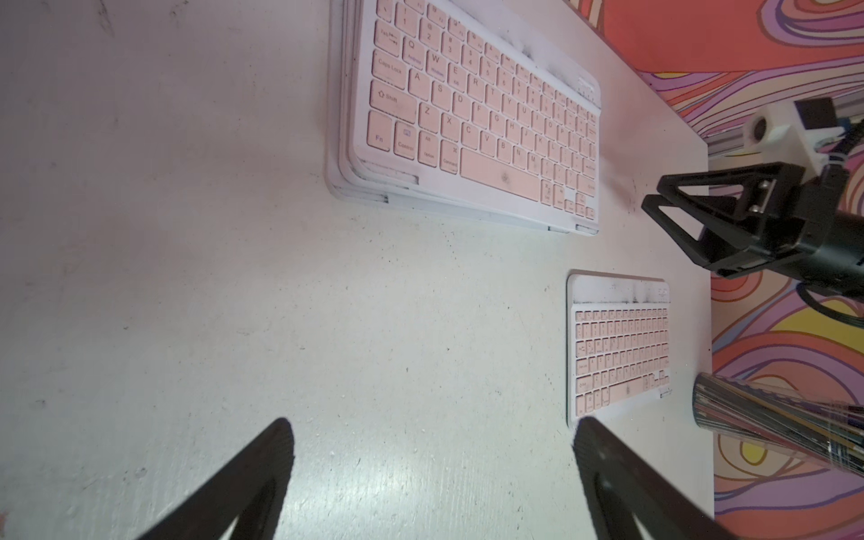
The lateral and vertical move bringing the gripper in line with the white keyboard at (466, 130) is 0.02 m to the right and 0.07 m up.
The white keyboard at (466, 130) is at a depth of 0.21 m.
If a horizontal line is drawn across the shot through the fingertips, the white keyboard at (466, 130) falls above it.
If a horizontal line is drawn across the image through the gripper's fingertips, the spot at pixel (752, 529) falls below it.
